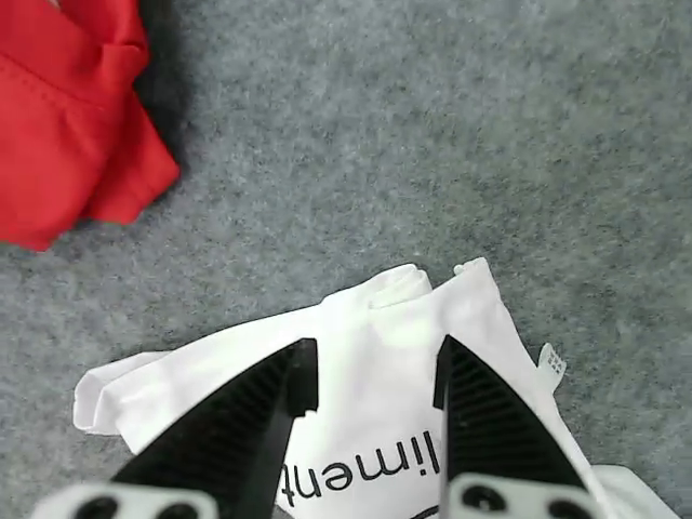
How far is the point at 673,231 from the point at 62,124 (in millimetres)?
225

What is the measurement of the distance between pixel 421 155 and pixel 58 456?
8.68 inches

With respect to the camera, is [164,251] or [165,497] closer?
[165,497]

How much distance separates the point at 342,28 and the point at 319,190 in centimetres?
5.8

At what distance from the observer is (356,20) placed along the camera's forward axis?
6.67 inches

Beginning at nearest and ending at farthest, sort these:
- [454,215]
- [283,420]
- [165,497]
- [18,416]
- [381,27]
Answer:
1. [165,497]
2. [283,420]
3. [381,27]
4. [454,215]
5. [18,416]

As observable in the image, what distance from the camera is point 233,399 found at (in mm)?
102

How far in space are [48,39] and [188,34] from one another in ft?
0.16

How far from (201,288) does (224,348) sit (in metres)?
0.03

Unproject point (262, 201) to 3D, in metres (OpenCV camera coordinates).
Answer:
(-0.029, -0.021, 0.193)

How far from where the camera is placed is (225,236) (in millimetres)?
199

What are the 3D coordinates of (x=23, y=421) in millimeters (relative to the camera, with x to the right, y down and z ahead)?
(-147, 78, 232)

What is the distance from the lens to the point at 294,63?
174 millimetres

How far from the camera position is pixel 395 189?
0.19 m

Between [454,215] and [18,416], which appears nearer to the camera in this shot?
[454,215]

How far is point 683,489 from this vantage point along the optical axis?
0.832 feet

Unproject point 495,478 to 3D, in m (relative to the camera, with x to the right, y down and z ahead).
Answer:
(0.025, 0.035, 0.078)

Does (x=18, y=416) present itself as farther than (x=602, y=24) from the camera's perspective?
Yes

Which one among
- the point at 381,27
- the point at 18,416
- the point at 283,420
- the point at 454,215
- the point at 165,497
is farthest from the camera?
the point at 18,416

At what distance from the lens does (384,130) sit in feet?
0.60

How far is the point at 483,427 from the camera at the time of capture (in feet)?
0.30

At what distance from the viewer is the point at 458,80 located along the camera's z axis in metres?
0.18

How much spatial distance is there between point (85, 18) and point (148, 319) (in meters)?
0.12
